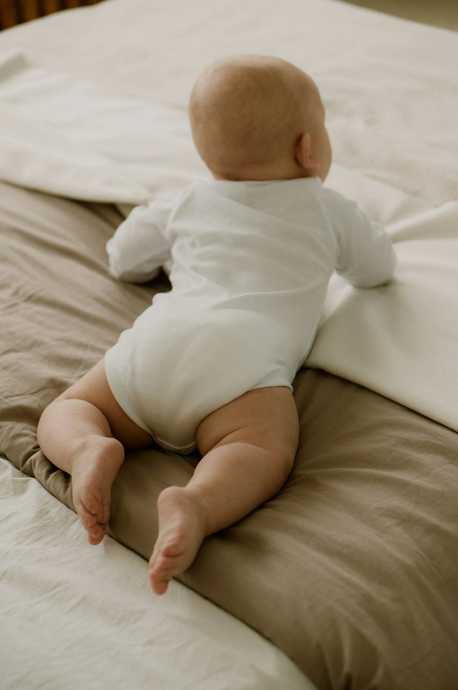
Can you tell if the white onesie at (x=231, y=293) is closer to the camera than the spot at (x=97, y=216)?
yes
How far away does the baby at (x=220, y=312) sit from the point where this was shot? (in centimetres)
~89.1 centimetres
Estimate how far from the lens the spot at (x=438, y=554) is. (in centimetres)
~77.6 centimetres
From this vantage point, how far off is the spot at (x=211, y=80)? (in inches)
~36.7 inches
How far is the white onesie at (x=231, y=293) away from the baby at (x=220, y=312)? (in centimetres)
~2.9 centimetres
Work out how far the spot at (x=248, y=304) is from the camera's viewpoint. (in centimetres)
~90.4 centimetres
